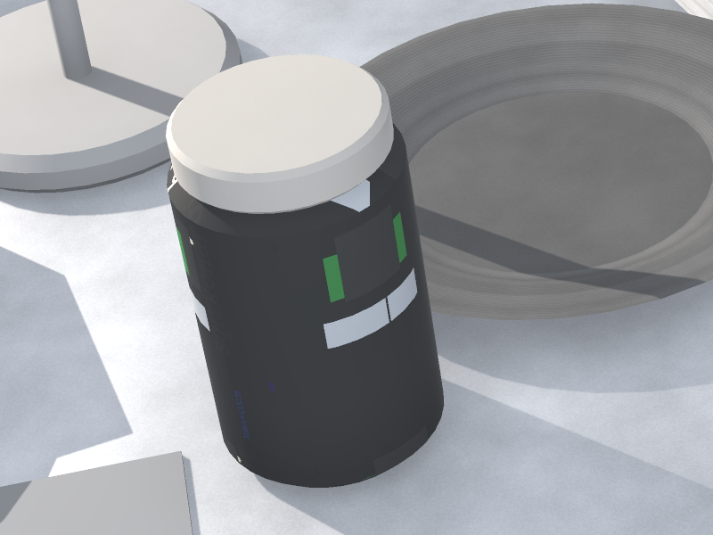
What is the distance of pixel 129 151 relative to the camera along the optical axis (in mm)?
980

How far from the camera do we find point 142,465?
846mm

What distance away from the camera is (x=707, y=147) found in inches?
37.24

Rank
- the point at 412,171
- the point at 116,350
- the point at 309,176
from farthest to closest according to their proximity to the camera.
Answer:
1. the point at 412,171
2. the point at 116,350
3. the point at 309,176

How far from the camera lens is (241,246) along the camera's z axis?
764mm

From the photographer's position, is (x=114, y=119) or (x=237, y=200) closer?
(x=237, y=200)

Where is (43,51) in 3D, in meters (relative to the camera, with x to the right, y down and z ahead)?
(-0.130, -0.090, 1.044)

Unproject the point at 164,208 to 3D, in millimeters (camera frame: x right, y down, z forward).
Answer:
(-74, -23, 971)

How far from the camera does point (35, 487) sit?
84.4cm

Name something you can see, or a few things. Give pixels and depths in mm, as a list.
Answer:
- jar (306, 269): 767 mm

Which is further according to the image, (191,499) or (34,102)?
(34,102)

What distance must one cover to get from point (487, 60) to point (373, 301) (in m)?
0.243

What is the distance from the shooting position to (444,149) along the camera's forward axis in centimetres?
96.9

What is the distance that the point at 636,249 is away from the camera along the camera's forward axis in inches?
35.48

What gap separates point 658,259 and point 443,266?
3.04 inches

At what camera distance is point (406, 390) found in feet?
2.661

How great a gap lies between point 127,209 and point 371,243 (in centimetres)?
22.2
